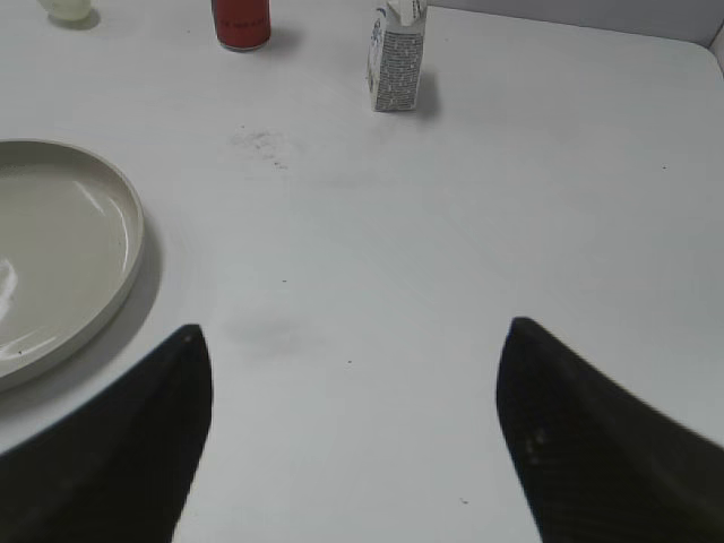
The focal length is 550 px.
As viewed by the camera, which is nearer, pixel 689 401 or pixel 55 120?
pixel 689 401

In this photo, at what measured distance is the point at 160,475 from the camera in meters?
0.09

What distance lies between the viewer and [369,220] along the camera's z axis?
1.445 ft

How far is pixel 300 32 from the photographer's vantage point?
2.019 feet

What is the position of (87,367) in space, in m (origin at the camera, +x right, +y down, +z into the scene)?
(-0.174, 0.073, 0.352)

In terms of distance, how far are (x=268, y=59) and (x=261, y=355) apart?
35.0cm

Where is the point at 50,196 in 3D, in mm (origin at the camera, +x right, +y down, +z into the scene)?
(-233, -40, 414)

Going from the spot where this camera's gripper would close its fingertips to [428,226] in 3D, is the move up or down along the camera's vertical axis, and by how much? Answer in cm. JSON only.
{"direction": "up", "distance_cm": 4.4}

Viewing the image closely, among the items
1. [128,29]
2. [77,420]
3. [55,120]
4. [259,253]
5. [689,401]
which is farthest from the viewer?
[128,29]

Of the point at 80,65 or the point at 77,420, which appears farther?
the point at 80,65

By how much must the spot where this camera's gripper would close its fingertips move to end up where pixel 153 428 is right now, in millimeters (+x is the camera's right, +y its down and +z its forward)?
(-33, 3, -31)

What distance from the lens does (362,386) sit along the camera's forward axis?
1.133 ft

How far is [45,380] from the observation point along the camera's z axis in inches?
13.63

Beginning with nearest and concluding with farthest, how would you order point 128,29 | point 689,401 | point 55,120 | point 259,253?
point 689,401 → point 259,253 → point 55,120 → point 128,29

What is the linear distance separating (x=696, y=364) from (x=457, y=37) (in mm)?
413

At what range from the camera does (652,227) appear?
429mm

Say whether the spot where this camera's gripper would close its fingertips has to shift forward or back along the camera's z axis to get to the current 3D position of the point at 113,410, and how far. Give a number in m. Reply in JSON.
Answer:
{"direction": "back", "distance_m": 0.037}

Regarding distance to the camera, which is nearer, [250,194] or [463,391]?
[463,391]

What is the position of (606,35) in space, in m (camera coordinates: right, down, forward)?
(0.262, -0.233, 0.605)

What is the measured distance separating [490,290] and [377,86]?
0.736 ft

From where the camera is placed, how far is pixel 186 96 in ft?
1.76

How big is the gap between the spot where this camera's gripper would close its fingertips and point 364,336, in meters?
0.25

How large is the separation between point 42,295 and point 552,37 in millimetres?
543

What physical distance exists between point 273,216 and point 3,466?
37.5 centimetres

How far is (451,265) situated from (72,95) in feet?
1.29

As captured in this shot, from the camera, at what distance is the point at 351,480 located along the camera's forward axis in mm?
307

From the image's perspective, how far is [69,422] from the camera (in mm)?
81
